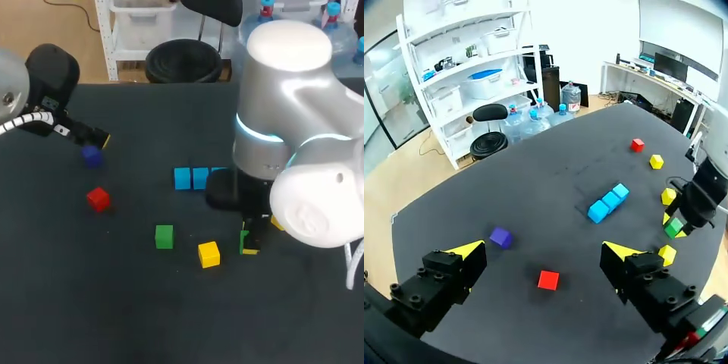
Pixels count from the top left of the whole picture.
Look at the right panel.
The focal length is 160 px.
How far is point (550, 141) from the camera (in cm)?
48.7
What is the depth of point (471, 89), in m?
1.20
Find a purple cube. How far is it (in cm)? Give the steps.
Position in the image: (501, 237)
Endpoints: (492, 232), (511, 243)
Span in pixels = sqrt((511 - 492)^2 + (243 - 232)^2) = 22 px
Actual span ≈ 4.0 cm
Distance from the camera = focal length * actual span / span in pixels = 160 * 4.0 / 22 = 29.1 cm
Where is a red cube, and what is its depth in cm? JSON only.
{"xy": [549, 279], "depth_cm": 22.7}
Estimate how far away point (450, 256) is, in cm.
7.2
